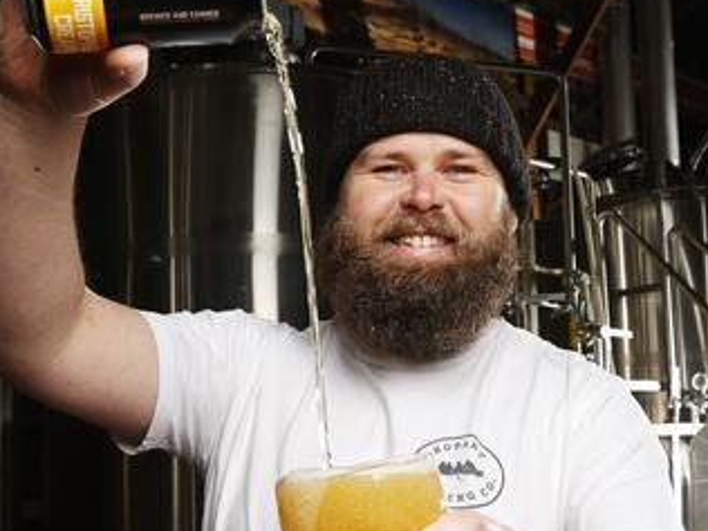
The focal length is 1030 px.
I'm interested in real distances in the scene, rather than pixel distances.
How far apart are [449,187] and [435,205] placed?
2.2 inches

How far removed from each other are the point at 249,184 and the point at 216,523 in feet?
6.56

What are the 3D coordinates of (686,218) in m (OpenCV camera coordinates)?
(1.70, -0.24, 5.21)

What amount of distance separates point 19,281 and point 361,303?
58 cm

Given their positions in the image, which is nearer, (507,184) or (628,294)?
(507,184)

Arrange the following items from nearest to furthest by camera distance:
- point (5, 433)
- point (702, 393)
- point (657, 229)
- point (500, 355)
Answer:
point (500, 355) → point (5, 433) → point (702, 393) → point (657, 229)

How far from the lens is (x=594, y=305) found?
464 centimetres

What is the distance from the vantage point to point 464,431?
1630 mm

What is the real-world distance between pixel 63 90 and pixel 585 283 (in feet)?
11.1

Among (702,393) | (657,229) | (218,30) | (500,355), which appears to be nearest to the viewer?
(218,30)

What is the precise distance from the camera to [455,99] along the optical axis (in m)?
1.91

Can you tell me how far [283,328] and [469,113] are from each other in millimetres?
524

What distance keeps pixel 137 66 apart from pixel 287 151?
7.85 ft

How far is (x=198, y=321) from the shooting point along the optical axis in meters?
1.80

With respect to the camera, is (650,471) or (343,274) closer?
(650,471)

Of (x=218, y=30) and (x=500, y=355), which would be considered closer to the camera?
(x=218, y=30)

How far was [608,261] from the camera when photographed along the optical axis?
17.6 feet

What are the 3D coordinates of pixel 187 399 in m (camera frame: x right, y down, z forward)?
(-0.28, 0.22, 1.73)

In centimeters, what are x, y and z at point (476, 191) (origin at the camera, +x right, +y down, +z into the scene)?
(22, -13, 187)

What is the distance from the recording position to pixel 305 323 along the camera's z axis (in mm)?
3498

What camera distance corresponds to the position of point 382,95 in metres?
1.93

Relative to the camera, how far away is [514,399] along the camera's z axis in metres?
1.67

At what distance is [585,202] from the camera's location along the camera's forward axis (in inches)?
195
